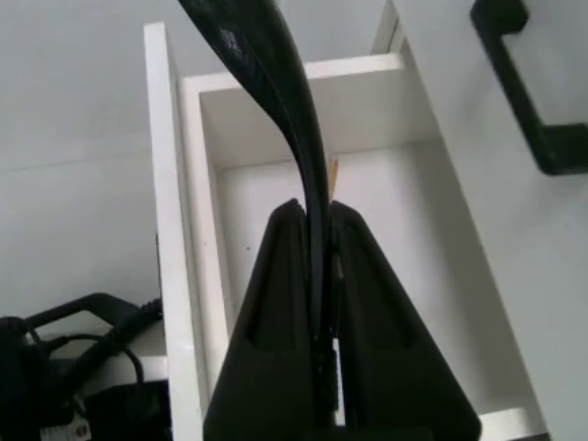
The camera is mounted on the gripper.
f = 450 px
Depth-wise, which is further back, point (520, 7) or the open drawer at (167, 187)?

The open drawer at (167, 187).

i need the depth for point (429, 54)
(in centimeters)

32.5 centimeters.

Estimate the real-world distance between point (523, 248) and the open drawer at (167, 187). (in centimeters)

23.1 centimeters.

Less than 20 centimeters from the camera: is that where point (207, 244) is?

No.

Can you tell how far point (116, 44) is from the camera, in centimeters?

106.5 centimeters.

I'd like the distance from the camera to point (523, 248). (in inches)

9.5 inches.

